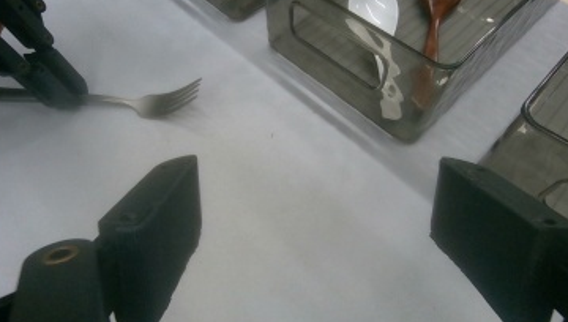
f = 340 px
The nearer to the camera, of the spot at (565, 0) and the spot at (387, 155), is the spot at (387, 155).
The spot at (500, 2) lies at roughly 12in from the camera.
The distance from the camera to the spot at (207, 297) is 8in.
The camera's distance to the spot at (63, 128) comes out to 10in.
